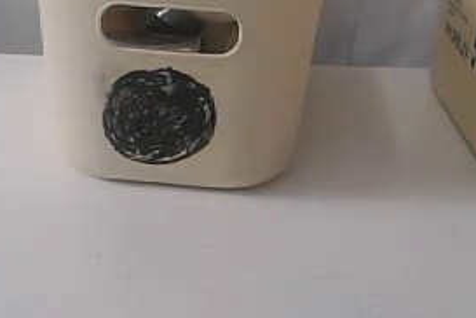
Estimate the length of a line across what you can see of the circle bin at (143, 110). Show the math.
Physical span ≈ 18.1 cm
Edges: (40, 19), (315, 37)
Span in the image = sqrt((315 - 40)^2 + (37 - 19)^2) = 276 px
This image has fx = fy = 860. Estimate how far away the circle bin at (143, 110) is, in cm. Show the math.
Depth = focal length * physical span / span in the image = 860 * 18.1 / 276 = 56.4 cm
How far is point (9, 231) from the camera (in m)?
0.534
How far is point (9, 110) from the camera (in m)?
0.691
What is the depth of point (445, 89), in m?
0.716
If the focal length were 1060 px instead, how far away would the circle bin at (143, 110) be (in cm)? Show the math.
Depth = focal length * physical span / span in the image = 1060 * 18.1 / 276 = 69.5 cm
